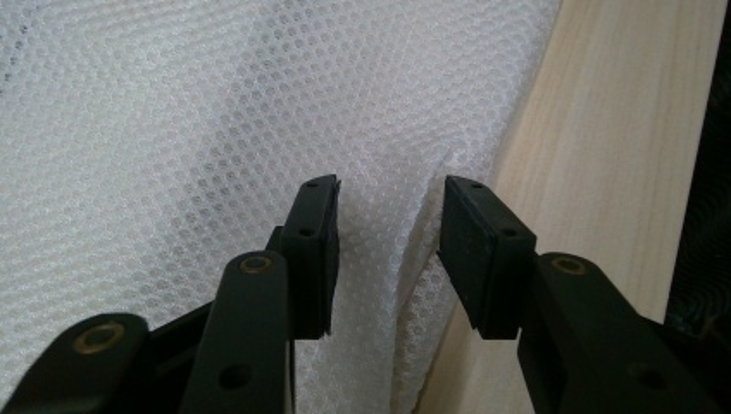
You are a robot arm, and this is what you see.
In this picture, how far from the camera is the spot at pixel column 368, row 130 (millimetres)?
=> 119 millimetres
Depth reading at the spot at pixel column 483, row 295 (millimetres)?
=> 76 millimetres
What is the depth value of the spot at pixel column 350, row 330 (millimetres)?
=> 100 millimetres
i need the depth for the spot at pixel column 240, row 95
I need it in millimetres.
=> 120 millimetres
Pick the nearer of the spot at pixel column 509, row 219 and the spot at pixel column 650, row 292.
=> the spot at pixel column 509, row 219
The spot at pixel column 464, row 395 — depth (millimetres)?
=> 108 millimetres
